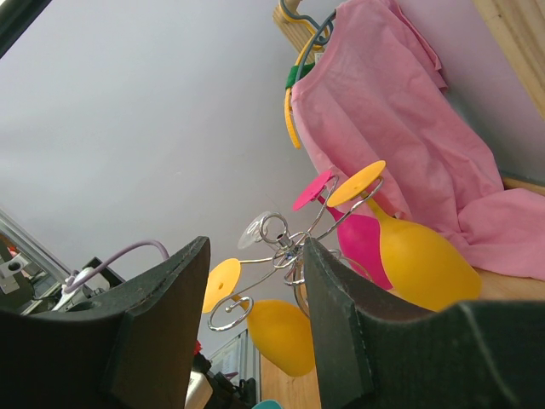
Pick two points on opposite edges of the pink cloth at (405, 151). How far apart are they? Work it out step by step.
Actual size ≈ 47.5 cm
Opposite edges: (328, 48), (497, 272)
Size in pixels = √((497 − 328)² + (272 − 48)²) = 281 px
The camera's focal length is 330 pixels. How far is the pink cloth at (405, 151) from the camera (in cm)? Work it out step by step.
Depth = focal length × actual size / size in pixels = 330 × 47.5 / 281 = 55.8 cm
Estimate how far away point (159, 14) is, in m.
0.740
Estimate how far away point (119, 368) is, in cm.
6.1
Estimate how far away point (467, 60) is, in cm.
59.6
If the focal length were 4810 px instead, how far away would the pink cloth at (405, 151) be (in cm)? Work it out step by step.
Depth = focal length × actual size / size in pixels = 4810 × 47.5 / 281 = 813.1 cm
